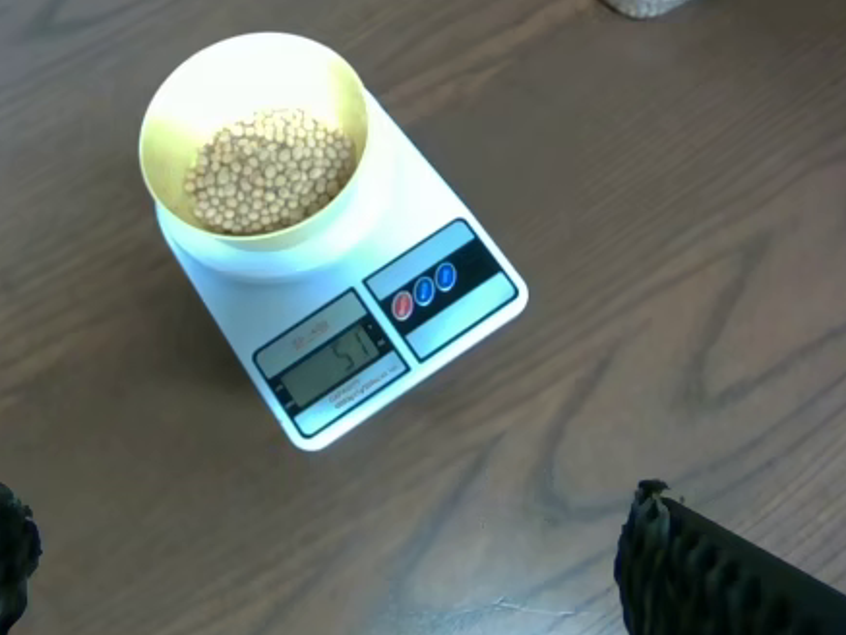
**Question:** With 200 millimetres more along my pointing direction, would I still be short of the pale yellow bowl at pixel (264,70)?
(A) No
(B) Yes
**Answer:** (B)

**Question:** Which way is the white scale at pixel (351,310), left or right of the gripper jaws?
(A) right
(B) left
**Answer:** (A)

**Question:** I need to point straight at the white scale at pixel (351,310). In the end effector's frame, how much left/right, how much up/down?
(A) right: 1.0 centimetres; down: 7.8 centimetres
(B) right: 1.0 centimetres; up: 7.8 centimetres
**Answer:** (A)

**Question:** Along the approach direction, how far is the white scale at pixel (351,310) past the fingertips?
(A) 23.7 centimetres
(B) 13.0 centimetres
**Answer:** (A)

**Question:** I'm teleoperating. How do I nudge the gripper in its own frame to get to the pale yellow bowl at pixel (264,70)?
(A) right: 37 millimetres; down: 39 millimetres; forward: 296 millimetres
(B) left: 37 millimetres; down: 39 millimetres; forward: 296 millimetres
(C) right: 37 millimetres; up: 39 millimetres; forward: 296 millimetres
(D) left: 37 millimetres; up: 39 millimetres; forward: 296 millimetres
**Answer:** (D)

